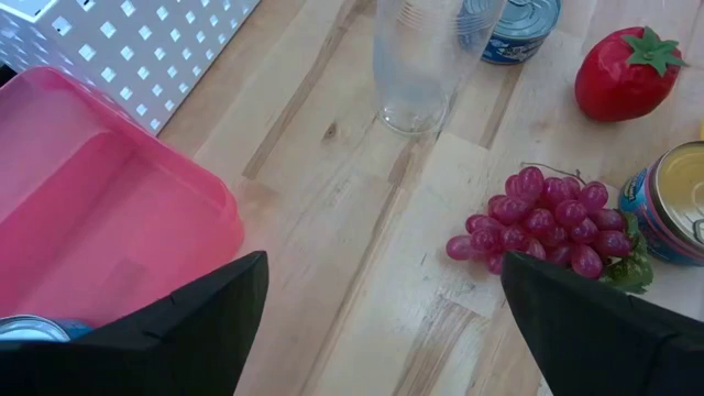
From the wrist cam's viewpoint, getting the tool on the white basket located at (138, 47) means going up.
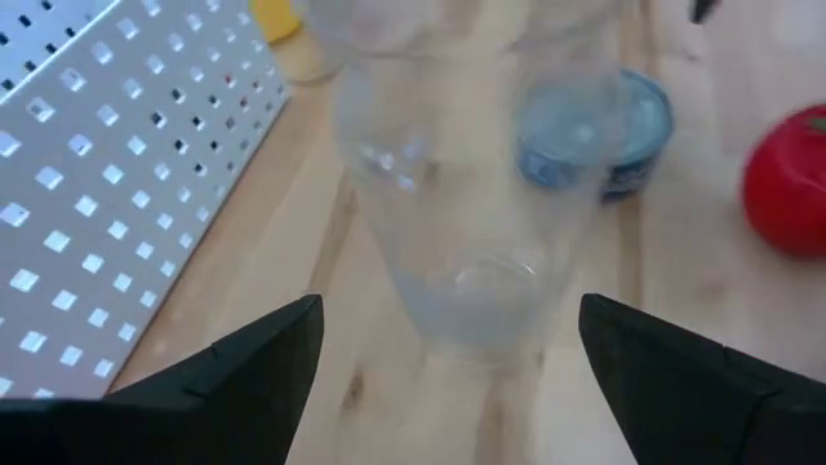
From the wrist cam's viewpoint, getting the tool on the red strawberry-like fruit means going up.
